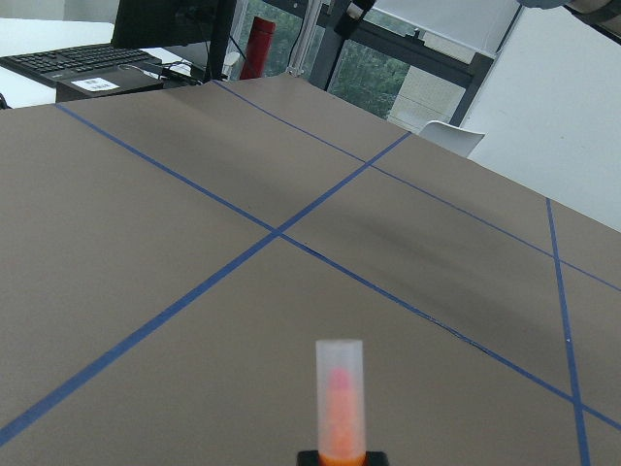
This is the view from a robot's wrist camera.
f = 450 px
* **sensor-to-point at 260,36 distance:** 129.5 centimetres
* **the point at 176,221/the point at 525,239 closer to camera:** the point at 176,221
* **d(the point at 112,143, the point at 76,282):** 29.5 centimetres
